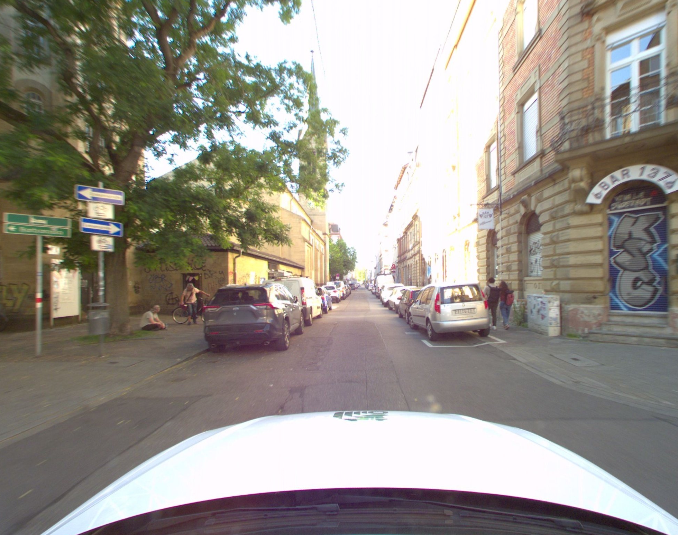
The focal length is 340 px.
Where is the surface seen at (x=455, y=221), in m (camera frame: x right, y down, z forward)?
(6.97, -2.67, 19.78)

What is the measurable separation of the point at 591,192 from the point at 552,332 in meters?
3.69

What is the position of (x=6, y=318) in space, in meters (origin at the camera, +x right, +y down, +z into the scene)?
(-10.97, 1.70, 11.61)

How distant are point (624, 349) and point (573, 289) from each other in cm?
203

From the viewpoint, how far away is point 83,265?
937 cm

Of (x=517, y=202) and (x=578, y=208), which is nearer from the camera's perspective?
(x=578, y=208)

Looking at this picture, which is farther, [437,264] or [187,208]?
[437,264]

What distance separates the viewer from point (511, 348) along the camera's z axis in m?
7.67

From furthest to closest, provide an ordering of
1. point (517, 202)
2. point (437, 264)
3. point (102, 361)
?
point (437, 264)
point (517, 202)
point (102, 361)

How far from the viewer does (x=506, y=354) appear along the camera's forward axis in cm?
708

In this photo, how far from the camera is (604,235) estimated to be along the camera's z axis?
27.0 feet

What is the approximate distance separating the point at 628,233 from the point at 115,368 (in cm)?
1184

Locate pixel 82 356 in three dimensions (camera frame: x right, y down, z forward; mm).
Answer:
(-5507, 1906, 7449)

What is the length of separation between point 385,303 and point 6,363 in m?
19.3

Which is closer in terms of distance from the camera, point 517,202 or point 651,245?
point 651,245

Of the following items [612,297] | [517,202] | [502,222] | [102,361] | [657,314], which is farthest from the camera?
[502,222]

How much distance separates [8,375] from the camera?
20.0 ft

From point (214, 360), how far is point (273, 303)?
5.66ft

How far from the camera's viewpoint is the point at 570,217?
342 inches

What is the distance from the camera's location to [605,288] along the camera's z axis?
26.7ft

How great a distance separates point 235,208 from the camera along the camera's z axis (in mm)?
9898

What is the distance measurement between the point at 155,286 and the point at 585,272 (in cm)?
1786

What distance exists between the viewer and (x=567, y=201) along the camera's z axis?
28.9 ft
